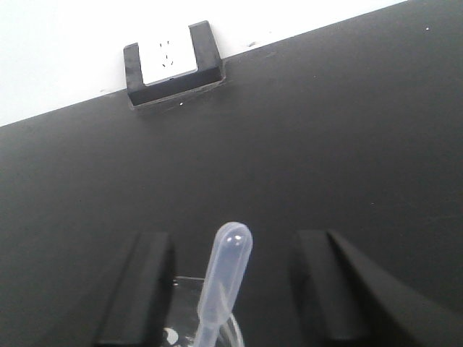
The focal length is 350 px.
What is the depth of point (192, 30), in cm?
57.2
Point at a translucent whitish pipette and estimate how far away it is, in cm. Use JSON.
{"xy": [232, 247], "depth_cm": 10.9}
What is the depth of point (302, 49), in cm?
55.3
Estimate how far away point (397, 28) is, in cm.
51.2
